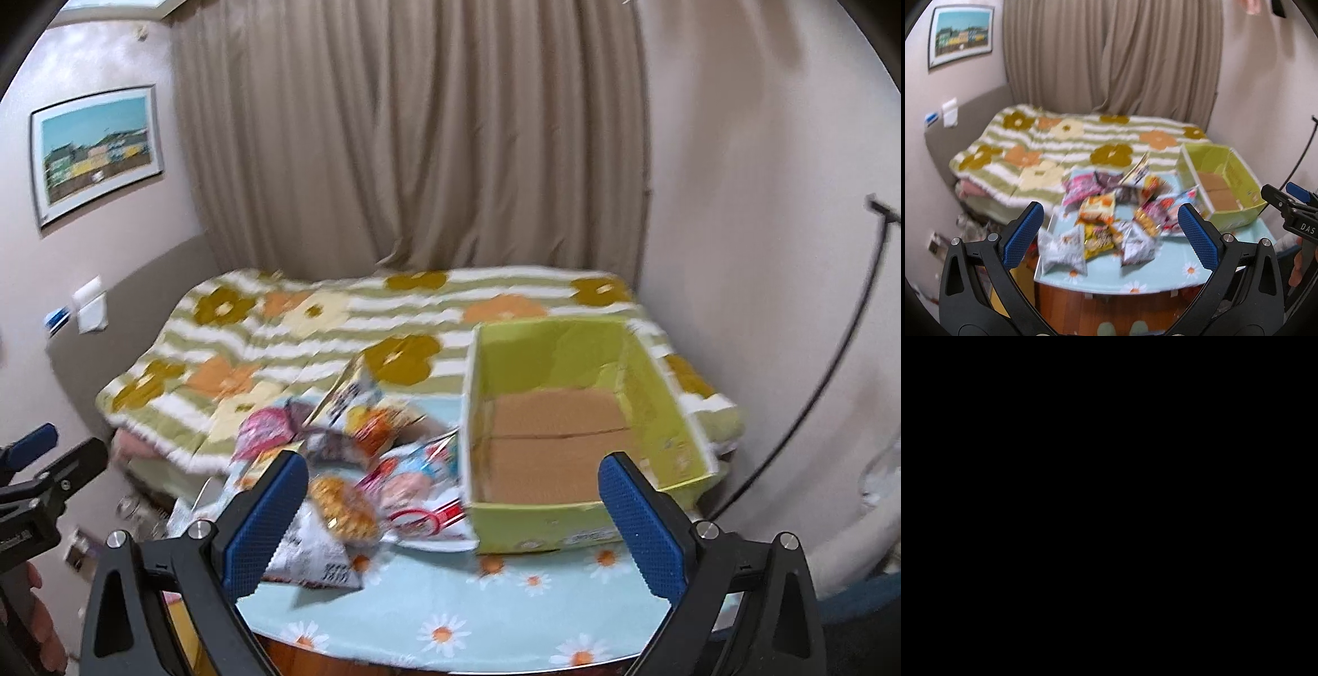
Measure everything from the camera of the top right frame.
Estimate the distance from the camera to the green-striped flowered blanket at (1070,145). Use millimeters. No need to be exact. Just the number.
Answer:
1088
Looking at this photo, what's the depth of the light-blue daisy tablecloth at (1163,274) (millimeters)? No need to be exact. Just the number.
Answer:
297
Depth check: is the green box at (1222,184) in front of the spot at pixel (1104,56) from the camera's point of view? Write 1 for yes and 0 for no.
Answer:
1
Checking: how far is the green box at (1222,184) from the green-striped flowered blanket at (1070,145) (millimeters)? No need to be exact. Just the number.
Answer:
953
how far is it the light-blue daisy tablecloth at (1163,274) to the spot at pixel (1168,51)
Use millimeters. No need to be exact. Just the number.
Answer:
1568
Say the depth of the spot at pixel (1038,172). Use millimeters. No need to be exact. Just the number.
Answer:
818
